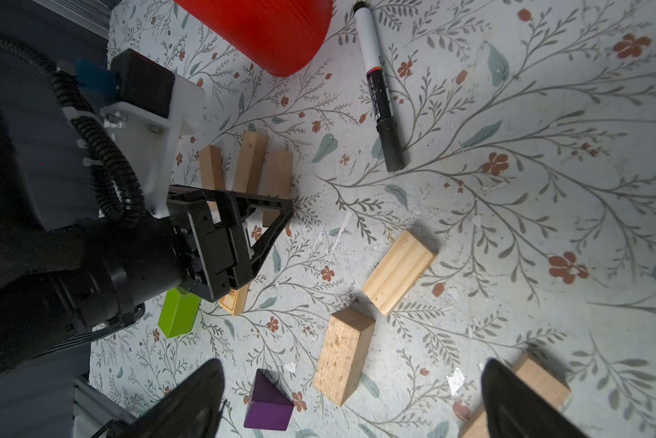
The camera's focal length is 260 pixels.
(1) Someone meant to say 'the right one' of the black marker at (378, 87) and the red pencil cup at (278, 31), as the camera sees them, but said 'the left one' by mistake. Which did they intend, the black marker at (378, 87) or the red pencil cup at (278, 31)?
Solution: the black marker
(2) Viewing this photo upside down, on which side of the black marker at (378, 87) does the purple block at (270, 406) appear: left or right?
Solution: right
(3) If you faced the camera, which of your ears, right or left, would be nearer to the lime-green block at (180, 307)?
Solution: right
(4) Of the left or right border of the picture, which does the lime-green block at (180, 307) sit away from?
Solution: right
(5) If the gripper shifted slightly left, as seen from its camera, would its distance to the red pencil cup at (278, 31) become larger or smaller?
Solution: smaller
